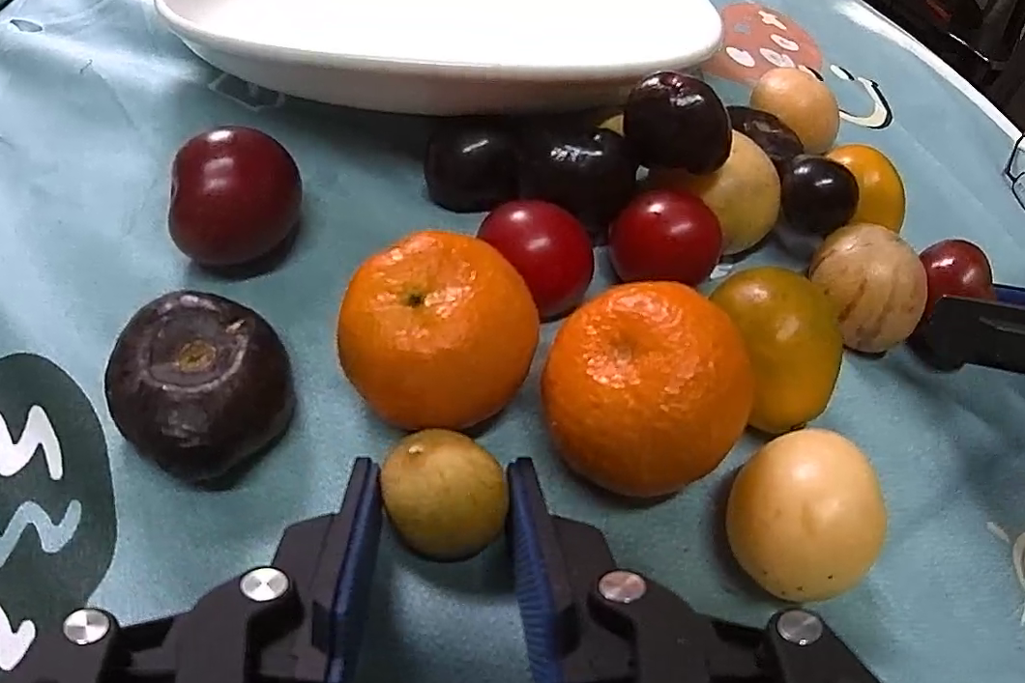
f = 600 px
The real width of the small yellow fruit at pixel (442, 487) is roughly 2.5 centimetres.
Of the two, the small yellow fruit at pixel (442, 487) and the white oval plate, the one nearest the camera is the small yellow fruit.
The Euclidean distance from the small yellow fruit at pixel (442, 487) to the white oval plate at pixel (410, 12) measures 24.2 centimetres.
